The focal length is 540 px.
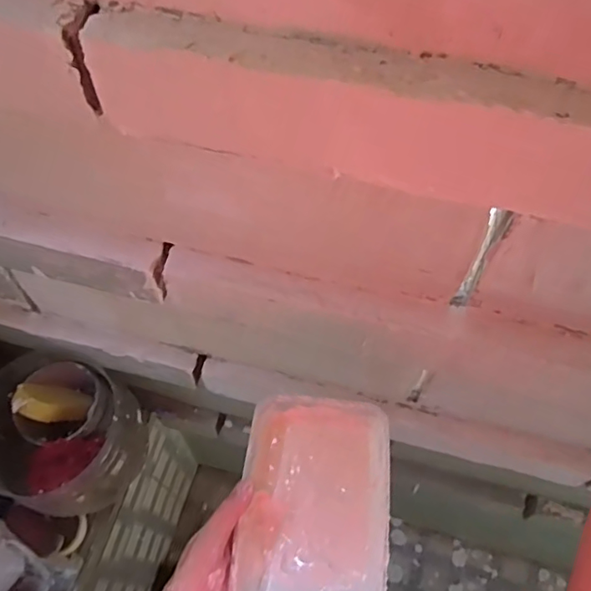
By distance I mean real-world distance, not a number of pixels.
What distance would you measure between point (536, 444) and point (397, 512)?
2.648 feet

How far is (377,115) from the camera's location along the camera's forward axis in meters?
0.35

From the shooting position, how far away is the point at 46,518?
3.057 feet

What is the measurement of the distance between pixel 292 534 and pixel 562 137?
1.142 ft

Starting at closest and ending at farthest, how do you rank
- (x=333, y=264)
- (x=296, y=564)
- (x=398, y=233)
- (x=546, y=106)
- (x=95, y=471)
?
(x=546, y=106), (x=296, y=564), (x=398, y=233), (x=333, y=264), (x=95, y=471)

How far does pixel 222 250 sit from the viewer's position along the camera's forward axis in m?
0.61

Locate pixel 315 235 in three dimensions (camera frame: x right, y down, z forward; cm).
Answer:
(2.1, -5.9, 55.2)

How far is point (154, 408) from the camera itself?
3.477 feet

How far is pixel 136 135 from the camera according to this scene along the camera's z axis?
42.9 cm

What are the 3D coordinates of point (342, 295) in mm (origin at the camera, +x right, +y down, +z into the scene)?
(51, 2, 586)

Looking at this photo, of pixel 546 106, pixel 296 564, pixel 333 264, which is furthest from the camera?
pixel 333 264

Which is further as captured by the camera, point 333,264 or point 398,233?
point 333,264

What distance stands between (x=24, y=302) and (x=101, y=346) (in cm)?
14.1

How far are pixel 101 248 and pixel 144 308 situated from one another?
207mm

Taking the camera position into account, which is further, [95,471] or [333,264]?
[95,471]

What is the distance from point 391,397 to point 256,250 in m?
0.35

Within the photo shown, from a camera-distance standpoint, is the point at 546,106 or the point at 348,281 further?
the point at 348,281

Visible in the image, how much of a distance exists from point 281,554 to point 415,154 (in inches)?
12.57

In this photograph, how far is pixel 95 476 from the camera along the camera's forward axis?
2.701ft

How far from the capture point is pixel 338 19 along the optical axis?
1.152 ft

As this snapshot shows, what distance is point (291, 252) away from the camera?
57.9cm

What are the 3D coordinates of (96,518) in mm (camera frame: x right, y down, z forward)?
(-353, 398, 951)

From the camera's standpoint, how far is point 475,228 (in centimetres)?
46.9
